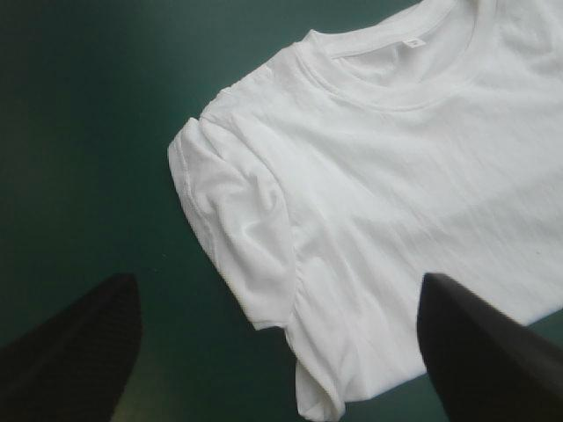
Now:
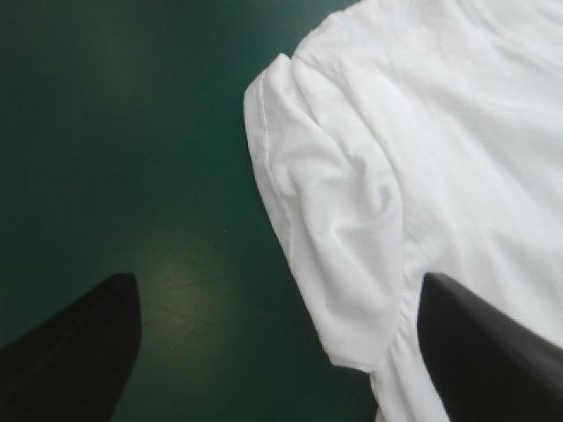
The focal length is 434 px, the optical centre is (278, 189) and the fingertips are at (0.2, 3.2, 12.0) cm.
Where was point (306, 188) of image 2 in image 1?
[220, 203]
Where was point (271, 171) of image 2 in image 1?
[194, 199]
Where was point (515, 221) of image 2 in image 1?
[362, 206]
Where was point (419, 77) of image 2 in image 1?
[285, 122]
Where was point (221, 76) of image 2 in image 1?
[148, 141]
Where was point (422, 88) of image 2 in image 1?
[289, 128]
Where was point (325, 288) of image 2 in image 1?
[243, 272]
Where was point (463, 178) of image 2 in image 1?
[323, 182]
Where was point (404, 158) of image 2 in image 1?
[283, 172]
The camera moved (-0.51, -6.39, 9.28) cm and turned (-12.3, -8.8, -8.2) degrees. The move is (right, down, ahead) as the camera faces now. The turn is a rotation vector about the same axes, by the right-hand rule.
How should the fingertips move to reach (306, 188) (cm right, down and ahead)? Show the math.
Same point in image 1: (220, 203)
Lens distortion: small
Without the rotation = (220, 203) rotated by (12.3, 8.8, 8.2) degrees = (292, 106)
Shift in y = 106 - 188 = -82 px
Pixels from centre = 106 - 189 = -83 px
Depth = (focal length * move down - pixels from centre * move ahead) / shift = (434 * (-6.39) - (-83) * 9.28) / (-82) = (-2773.26 - (-770.24)) / (-82) = -2003.02 / (-82) = 24.4 cm
Right of the camera = (x - centre x) * depth / focal length = (306 - 278) * 24.4 / 434 = 1.6 cm
Down from the camera = (y - centre y) * depth / focal length = (188 - 189) * 24.4 / 434 = -0.1 cm
From the fingertips = (right, down, depth) - fingertips = (1.6, -0.1, 24.4) - (0.2, 3.2, 12.0) = (1.4, -3.3, 12.4) cm
Would closing now pinch that exact spot? no
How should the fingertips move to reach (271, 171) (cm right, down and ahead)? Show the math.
Same point in image 1: (194, 199)
Lens distortion: small
Without the rotation = (194, 199) rotated by (12.3, 8.8, 8.2) degrees = (267, 98)
Shift in y = 98 - 171 = -73 px
Pixels from centre = 98 - 189 = -91 px
Depth = (focal length * move down - pixels from centre * move ahead) / shift = (434 * (-6.39) - (-91) * 9.28) / (-73) = (-2773.26 - (-844.48)) / (-73) = -1928.78 / (-73) = 26.4 cm
Right of the camera = (x - centre x) * depth / focal length = (271 - 278) * 26.4 / 434 = -0.4 cm
Down from the camera = (y - centre y) * depth / focal length = (171 - 189) * 26.4 / 434 = -1.1 cm
From the fingertips = (right, down, depth) - fingertips = (-0.4, -1.1, 26.4) - (0.2, 3.2, 12.0) = (-0.6, -4.3, 14.4) cm
Would closing now pinch that exact spot? no
